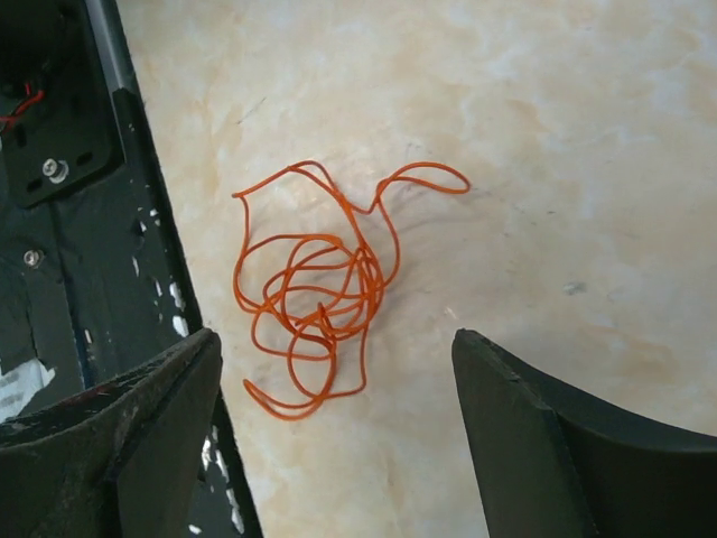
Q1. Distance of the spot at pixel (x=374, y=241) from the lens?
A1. Around 22.5 cm

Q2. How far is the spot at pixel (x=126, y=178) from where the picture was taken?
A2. Around 26.6 cm

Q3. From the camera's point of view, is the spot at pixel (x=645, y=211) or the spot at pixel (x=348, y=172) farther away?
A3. The spot at pixel (x=348, y=172)

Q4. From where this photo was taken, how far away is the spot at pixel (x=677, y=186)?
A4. Around 19.6 cm

